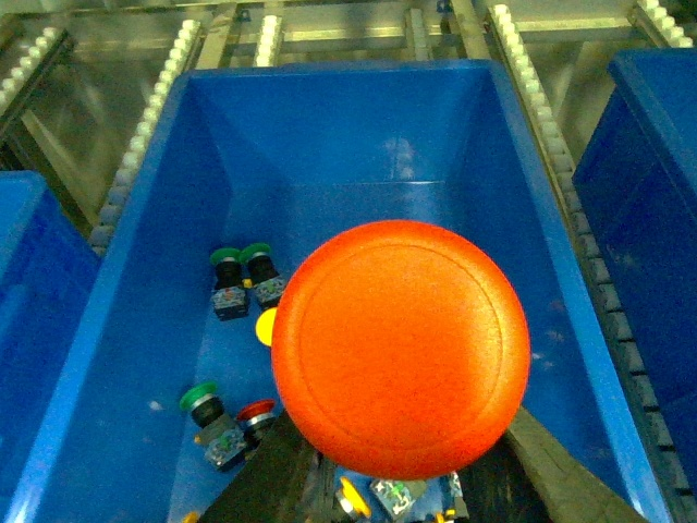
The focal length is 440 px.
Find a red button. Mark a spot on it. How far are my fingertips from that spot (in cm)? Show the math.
Where the fingertips would meet: pixel (385, 357), depth ≈ 10.2 cm
Red button: pixel (400, 353), depth ≈ 6.3 cm
Forward = object depth - fingertip depth = 6.3 - 10.2 = -3.9 cm
Right of the fingertips ≈ -0.1 cm
Down from the fingertips ≈ -0.9 cm
Distance = sqrt(forward^2 + right^2 + down^2) = sqrt((-3.9)^2 + (-0.1)^2 + (-0.9)^2) = 4.0 cm
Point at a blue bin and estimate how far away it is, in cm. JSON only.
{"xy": [635, 180], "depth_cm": 44.1}
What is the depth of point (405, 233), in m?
0.07
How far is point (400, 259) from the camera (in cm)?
6.5
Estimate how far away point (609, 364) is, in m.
0.26
